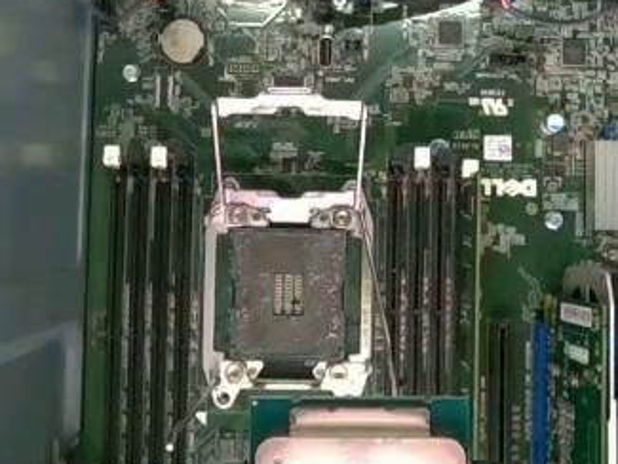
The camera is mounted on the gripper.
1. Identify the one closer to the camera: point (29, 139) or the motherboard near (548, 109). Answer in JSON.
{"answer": "point (29, 139)"}
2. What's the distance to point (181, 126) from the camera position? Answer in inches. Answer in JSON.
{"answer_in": 13.5}
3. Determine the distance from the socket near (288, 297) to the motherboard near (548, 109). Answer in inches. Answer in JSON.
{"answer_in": 5.8}
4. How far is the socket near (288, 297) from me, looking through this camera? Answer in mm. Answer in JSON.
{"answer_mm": 341}
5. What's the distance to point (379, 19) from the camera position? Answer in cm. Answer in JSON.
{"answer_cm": 34.4}
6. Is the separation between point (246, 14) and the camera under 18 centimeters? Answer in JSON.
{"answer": false}
